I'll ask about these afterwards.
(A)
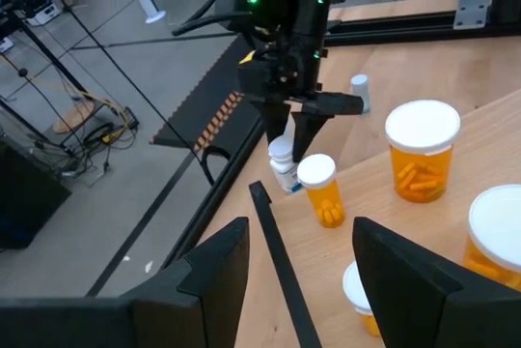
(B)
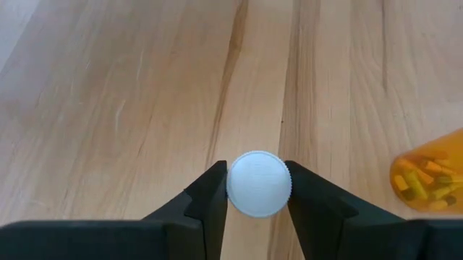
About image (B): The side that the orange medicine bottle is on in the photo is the right.
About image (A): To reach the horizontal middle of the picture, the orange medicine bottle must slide left.
